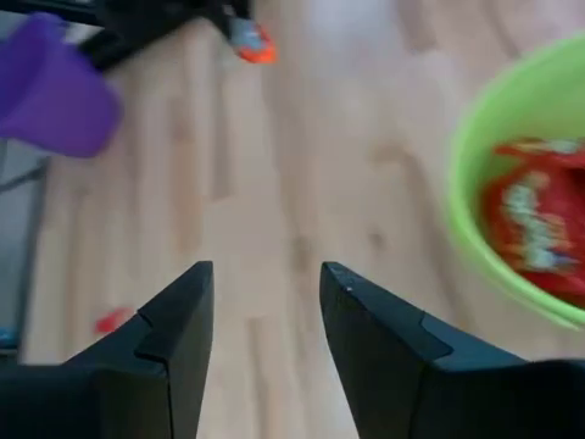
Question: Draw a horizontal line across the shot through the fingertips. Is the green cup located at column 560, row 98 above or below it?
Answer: above

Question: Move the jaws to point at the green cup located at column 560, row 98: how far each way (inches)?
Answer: right by 6.8 inches, then up by 1.6 inches

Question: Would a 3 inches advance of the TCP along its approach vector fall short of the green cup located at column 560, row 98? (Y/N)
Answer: Y

